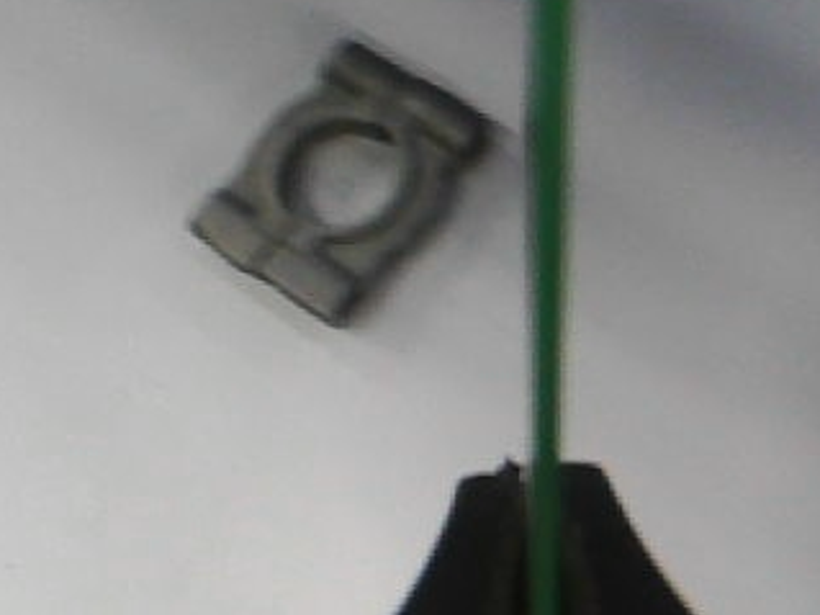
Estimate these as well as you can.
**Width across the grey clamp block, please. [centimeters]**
about 5.1 centimetres

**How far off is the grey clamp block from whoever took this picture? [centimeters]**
about 24.9 centimetres

